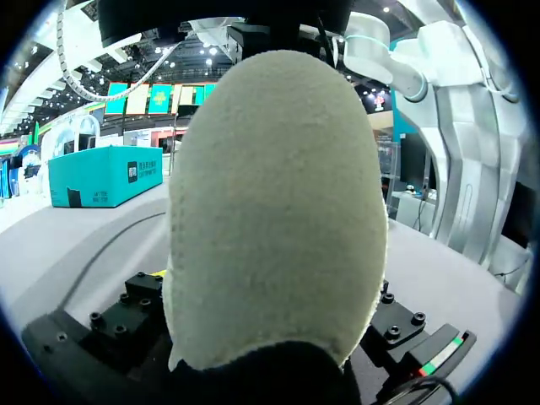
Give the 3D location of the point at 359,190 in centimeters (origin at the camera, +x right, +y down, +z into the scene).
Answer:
(2.4, -0.3, 4.1)

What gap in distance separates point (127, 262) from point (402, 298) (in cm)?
27.3

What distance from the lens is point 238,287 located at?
3.7 centimetres

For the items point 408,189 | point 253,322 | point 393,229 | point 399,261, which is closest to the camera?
point 253,322

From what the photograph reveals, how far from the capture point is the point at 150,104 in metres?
3.931

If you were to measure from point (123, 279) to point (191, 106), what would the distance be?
2477mm

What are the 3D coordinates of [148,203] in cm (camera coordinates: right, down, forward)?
(-26.8, 0.4, 35.4)

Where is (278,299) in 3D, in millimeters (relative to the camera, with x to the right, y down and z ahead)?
(3, 22, 36)

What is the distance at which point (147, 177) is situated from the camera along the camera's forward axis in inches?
18.77

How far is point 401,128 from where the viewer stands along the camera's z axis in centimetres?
149.5

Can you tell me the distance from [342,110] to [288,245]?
4.1 cm

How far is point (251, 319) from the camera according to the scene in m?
0.036

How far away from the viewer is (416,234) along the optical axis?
243 mm

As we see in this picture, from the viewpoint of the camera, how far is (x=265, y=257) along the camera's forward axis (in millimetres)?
38

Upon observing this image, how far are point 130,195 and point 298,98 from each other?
48.4 cm

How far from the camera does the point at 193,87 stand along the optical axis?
2.182m

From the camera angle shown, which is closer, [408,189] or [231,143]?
[231,143]

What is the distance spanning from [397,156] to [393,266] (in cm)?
198.1

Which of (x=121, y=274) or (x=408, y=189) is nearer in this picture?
(x=121, y=274)

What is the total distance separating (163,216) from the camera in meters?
0.285

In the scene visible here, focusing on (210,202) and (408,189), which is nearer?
(210,202)

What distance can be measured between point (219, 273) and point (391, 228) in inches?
13.98

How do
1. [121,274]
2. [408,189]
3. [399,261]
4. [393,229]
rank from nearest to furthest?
1. [121,274]
2. [399,261]
3. [393,229]
4. [408,189]
